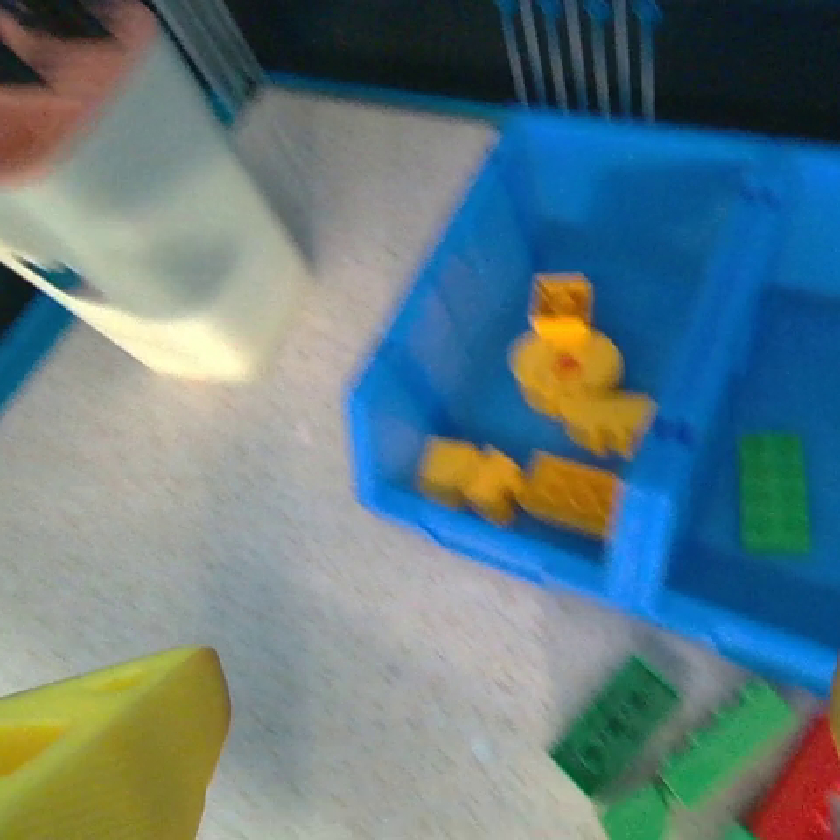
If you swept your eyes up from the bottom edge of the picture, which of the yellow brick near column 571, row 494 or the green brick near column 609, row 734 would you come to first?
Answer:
the green brick
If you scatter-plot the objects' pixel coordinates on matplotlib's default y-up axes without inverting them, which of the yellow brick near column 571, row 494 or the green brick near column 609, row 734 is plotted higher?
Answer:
the green brick
